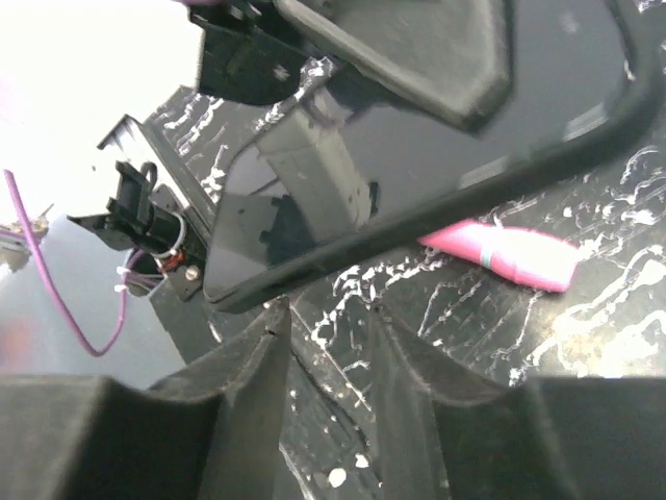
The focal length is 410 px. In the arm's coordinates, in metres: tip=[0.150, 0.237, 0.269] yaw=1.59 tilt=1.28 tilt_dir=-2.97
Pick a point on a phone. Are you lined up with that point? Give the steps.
Phone: pixel (359, 172)
Going straight down, the gripper lands at: (329, 308)
Error right in the image ~ 0.031 m
Error up in the image ~ 0.023 m
Image right, in the arm's axes = (cos(yaw), sin(yaw)) = (cos(1.59), sin(1.59)) = (-0.019, 1.000)
Image up, in the arm's axes = (-sin(yaw), cos(yaw)) = (-1.000, -0.019)
Move = error right * image right + error up * image up = 0.031 * (-0.019, 1.000) + 0.023 * (-1.000, -0.019) = (-0.024, 0.031) m
Goal = tip + move = (0.150, 0.237) + (-0.024, 0.031) = (0.126, 0.268) m
Length of the move = sqrt((-0.024)**2 + 0.031**2) = 0.039 m
Lined up (within 0.02 m)? 0.039 >= 0.02, so no
